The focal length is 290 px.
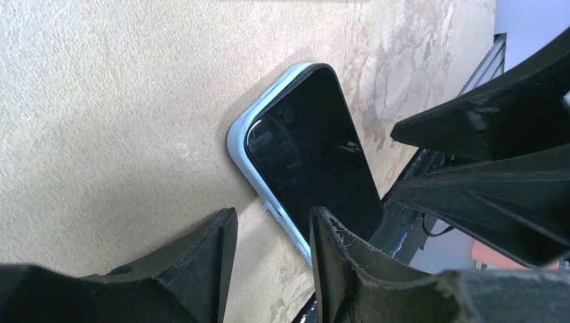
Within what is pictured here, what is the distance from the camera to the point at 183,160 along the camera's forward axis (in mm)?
130

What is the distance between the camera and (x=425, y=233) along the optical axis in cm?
36.7

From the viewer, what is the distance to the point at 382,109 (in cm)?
25.2

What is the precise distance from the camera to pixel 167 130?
0.402 feet

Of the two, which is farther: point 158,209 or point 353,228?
point 353,228

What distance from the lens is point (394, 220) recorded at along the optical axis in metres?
0.304

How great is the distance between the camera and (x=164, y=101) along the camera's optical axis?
0.120m

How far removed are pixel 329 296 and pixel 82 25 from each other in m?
0.123

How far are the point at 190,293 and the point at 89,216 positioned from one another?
58mm

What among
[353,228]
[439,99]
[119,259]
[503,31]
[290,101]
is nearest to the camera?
[119,259]

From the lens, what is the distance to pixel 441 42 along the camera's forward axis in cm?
32.3

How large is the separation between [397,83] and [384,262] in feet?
0.739

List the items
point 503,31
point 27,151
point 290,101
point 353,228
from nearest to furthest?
point 27,151
point 290,101
point 353,228
point 503,31

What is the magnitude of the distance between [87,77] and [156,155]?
37mm

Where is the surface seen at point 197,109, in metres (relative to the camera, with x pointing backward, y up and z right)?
(-0.131, 0.025, -0.041)

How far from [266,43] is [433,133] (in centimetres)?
12.0

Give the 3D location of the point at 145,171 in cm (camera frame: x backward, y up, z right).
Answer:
(-11.9, -0.3, -6.0)

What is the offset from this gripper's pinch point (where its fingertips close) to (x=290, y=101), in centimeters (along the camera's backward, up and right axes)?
(-0.1, 5.7, 0.8)

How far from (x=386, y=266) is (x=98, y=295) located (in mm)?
61

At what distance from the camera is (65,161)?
0.325 feet

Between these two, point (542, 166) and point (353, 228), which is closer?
point (542, 166)

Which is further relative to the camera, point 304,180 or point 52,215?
point 304,180

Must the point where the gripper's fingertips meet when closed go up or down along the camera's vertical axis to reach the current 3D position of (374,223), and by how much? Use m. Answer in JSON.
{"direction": "down", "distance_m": 0.024}

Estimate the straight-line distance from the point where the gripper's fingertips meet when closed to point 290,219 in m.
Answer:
0.023

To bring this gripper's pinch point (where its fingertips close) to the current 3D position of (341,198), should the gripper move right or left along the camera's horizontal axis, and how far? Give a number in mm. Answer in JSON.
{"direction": "right", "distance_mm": 43}

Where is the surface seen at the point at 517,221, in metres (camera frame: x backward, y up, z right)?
(-0.143, -0.029, 0.114)

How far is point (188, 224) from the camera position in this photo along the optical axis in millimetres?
137
